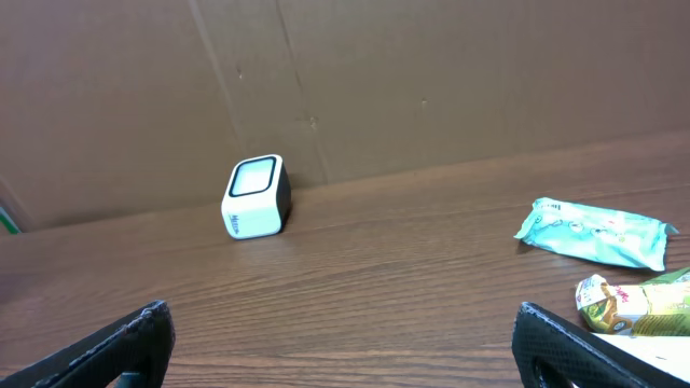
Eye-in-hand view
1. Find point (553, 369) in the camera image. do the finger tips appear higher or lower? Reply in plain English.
The finger tips are higher in the camera image.
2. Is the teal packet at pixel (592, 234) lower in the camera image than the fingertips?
No.
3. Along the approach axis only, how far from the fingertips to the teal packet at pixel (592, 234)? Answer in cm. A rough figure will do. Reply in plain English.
About 21 cm along the axis.
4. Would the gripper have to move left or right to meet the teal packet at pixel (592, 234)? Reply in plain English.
Right for the teal packet at pixel (592, 234).
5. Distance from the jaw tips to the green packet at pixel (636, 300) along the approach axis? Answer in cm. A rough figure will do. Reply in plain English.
The green packet at pixel (636, 300) is 12 cm ahead.
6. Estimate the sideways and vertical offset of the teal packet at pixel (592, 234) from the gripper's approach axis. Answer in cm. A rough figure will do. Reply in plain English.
In the gripper's frame, pointing the fingers straight at the teal packet at pixel (592, 234) calls for a shift of 24 cm to the right and 10 cm down.
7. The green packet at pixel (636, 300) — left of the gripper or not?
no
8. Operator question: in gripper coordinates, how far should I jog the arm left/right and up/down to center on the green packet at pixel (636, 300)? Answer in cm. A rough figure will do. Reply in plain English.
To line the gripper up with the green packet at pixel (636, 300) in its own frame, it should move 20 cm to the right and 10 cm down.
